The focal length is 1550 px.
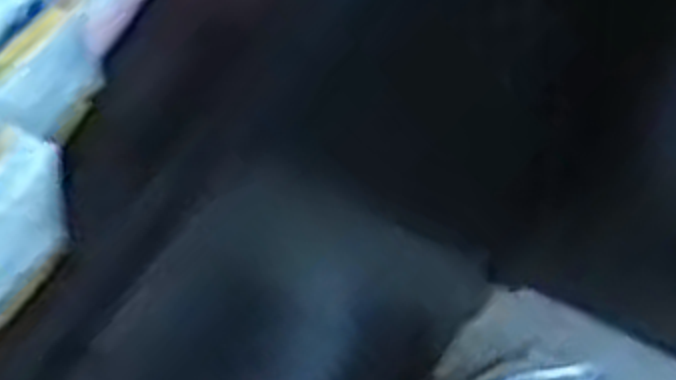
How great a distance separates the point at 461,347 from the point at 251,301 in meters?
0.220

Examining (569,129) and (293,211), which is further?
(293,211)

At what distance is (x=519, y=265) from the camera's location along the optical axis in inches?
57.38

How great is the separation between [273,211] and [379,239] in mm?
109

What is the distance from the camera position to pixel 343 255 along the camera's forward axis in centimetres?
148.1

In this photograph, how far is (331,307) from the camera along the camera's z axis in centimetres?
147.9

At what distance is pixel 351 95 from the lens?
4.407ft

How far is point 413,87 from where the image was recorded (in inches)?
52.30

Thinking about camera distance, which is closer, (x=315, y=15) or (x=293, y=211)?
(x=315, y=15)

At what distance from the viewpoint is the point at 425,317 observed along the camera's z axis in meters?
1.517

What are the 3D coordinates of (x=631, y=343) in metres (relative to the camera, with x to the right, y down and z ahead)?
(0.273, 0.143, 1.452)

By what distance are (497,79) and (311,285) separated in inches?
11.63

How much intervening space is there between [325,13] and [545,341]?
16.17 inches

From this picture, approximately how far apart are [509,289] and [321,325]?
184mm

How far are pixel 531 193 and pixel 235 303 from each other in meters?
0.291

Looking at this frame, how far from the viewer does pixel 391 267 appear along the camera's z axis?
149.8 cm

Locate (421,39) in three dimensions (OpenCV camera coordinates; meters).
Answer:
(0.068, -0.124, 1.282)

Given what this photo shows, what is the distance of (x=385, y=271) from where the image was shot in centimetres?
149.9

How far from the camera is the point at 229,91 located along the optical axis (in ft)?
4.451

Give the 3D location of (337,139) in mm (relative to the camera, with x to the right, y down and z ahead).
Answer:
(-1, -45, 1382)
